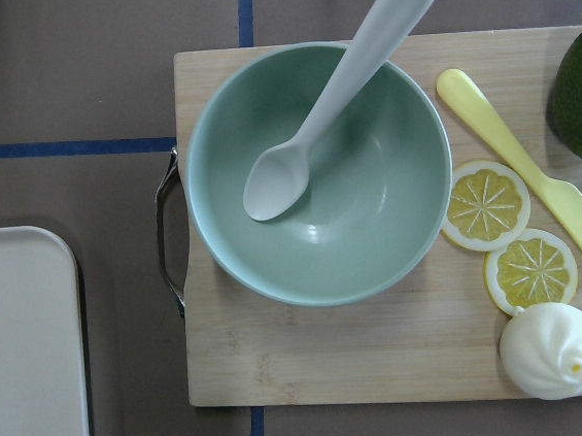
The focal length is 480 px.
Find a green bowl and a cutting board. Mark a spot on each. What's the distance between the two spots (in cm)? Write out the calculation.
Green bowl: at (366, 221), depth ≈ 28.3 cm
Cutting board: at (418, 342), depth ≈ 31.0 cm
Offset across the image ≈ 9.0 cm
Depth offset = 31.0 - 28.3 = 2.7 cm
Straight-line distance = sqrt(offset across the image^2 + depth offset^2) = sqrt(9.0^2 + 2.7^2) = 9.4 cm
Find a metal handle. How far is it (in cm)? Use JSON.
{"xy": [171, 175], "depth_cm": 33.4}
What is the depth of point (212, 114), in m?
0.256
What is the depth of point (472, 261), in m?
0.309
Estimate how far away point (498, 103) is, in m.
0.308
